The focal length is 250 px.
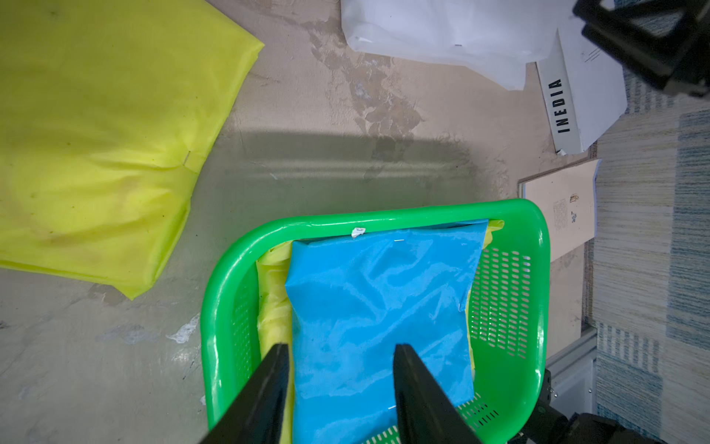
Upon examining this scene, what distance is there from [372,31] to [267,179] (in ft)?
0.576

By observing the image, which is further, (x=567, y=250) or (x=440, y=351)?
(x=567, y=250)

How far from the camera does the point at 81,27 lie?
0.512 feet

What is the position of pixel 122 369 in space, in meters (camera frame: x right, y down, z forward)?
(-0.192, 0.122, 0.212)

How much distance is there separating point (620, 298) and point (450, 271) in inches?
22.67

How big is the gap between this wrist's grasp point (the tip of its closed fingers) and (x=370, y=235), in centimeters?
11.4

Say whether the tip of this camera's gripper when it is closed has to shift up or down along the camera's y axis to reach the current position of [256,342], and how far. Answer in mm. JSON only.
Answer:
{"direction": "down", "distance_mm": 58}

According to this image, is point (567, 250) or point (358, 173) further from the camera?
point (567, 250)

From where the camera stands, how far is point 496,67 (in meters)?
0.341

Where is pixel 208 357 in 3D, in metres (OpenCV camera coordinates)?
(-0.085, 0.080, 0.152)

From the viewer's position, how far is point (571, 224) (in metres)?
0.491

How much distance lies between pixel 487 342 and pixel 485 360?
23mm

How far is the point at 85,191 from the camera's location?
0.545ft

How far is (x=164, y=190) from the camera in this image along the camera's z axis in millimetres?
192

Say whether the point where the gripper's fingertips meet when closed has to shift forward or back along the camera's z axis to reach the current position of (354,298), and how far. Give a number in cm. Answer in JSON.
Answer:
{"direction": "forward", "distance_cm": 11.6}

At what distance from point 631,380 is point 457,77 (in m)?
0.725

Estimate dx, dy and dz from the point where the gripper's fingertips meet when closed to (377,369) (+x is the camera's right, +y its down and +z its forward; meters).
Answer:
(0.029, 0.088, 0.146)

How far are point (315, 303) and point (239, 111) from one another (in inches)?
7.02

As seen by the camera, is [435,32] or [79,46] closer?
[79,46]

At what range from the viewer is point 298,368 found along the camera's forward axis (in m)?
0.204

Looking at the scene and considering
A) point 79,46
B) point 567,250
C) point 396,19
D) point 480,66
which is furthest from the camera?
point 567,250

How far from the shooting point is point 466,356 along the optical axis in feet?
0.960

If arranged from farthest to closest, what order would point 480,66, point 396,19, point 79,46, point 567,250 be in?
point 567,250 → point 480,66 → point 396,19 → point 79,46

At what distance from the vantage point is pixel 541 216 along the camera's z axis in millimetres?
283

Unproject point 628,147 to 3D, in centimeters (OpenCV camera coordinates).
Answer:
(57.6, -13.3, 50.6)

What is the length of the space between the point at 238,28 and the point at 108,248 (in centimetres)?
19.0

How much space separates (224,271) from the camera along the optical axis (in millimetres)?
153
